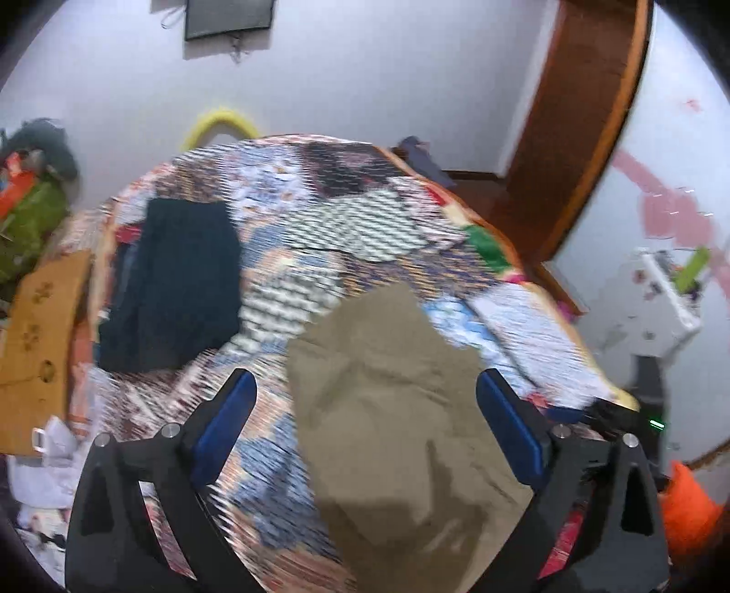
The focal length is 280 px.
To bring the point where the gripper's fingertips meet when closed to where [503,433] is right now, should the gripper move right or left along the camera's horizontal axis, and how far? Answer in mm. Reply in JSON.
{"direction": "right", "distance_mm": 47}

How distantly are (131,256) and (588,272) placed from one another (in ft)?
5.535

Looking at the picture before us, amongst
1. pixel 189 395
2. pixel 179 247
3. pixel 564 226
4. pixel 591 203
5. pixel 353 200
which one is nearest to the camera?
pixel 189 395

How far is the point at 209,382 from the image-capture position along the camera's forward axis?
278 millimetres

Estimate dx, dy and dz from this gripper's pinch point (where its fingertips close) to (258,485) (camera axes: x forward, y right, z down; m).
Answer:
(0.047, -0.088, 0.123)

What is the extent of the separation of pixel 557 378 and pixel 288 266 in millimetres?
412

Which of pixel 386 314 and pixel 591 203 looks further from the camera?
pixel 591 203

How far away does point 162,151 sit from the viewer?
100.3cm

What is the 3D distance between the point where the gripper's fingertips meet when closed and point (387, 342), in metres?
0.174

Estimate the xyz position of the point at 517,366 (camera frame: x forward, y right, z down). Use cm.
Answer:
(34.2, 21.0, 10.2)

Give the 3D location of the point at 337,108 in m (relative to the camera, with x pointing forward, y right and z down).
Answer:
(1.290, -0.157, -1.012)

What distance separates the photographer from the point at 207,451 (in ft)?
0.203

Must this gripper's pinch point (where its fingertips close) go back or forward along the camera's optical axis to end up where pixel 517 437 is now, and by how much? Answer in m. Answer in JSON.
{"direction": "back", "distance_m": 0.061}

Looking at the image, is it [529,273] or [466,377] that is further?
[529,273]

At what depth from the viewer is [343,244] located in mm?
474

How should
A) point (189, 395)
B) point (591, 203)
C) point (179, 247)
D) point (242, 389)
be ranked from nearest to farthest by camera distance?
point (242, 389), point (189, 395), point (179, 247), point (591, 203)

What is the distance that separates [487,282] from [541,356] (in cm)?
16.5

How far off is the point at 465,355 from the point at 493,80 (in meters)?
2.075

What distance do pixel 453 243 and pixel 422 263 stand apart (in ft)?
0.268

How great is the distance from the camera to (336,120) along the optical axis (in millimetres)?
1348

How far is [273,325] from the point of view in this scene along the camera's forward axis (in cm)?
32.9

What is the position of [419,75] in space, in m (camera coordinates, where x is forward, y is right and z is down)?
(1.261, 0.310, -1.285)

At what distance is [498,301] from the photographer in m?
0.403

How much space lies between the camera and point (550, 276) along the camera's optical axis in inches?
50.30

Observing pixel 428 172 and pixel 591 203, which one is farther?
pixel 428 172

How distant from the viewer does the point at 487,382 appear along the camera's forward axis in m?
0.096

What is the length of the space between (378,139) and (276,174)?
119.1 centimetres
